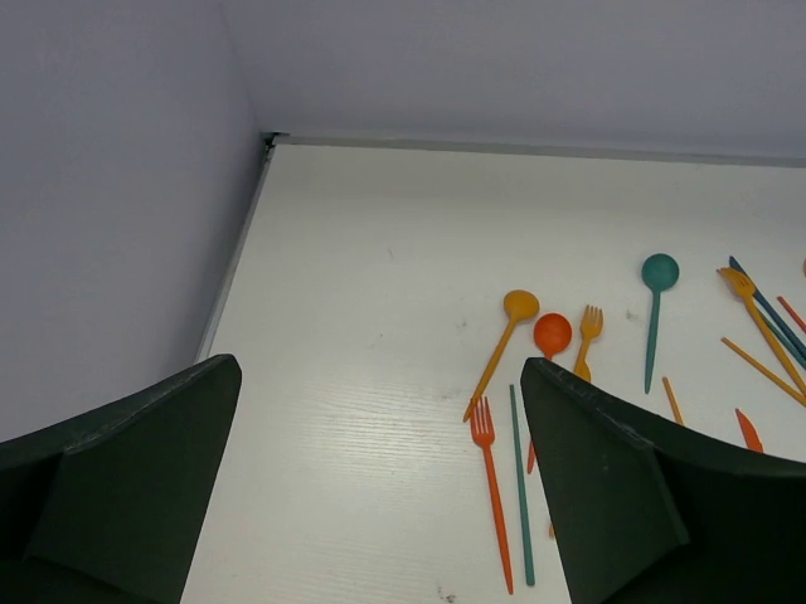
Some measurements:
(1) If you spun the picture half a turn, which of the red-orange spoon near (x=552, y=327) or the orange fork near (x=482, y=430) would sit lower in the frame?
Solution: the red-orange spoon
(2) If this image were split down the middle into two tiles, which tile would lack the red-orange spoon near (x=552, y=327), left or right?
Solution: left
